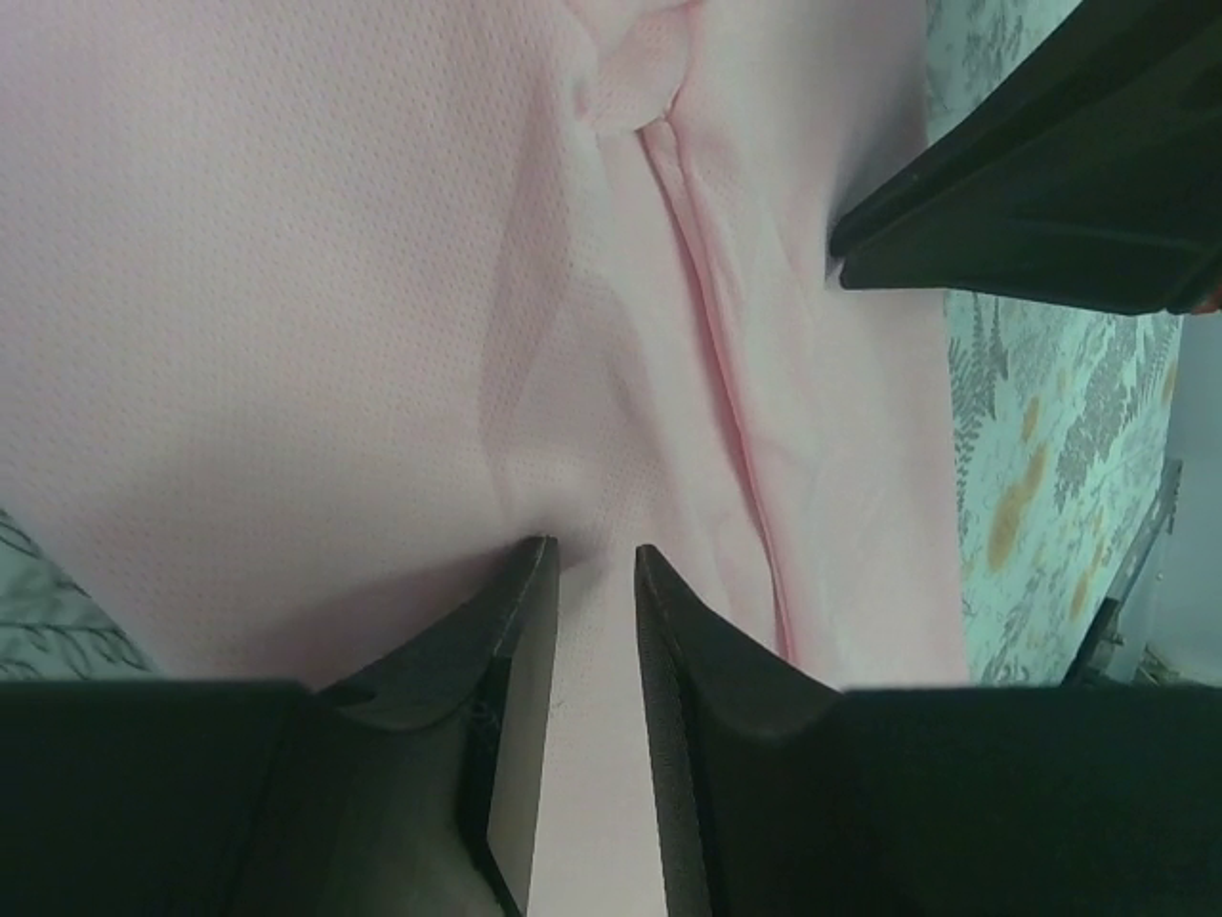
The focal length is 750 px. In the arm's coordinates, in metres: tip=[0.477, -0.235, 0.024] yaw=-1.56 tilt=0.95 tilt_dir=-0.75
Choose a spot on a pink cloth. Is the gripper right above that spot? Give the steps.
Pink cloth: at (388, 287)
Going straight down, the gripper lands at: (567, 547)
Offset right in the image ≈ -0.035 m
Offset up in the image ≈ 0.052 m
Image right, in the arm's axes = (cos(yaw), sin(yaw)) = (cos(-1.56), sin(-1.56)) = (0.011, -1.000)
Image up, in the arm's axes = (-sin(yaw), cos(yaw)) = (1.000, 0.011)
Move = offset right × image right + offset up × image up = -0.035 × (0.011, -1.000) + 0.052 × (1.000, 0.011) = (0.052, 0.036) m
Goal = tip + move = (0.477, -0.235) + (0.052, 0.036) = (0.529, -0.199) m
Distance to move = √(0.052² + 0.036²) = 0.063 m
Lined up (within 0.02 m)? 0.063 ≥ 0.02, so no
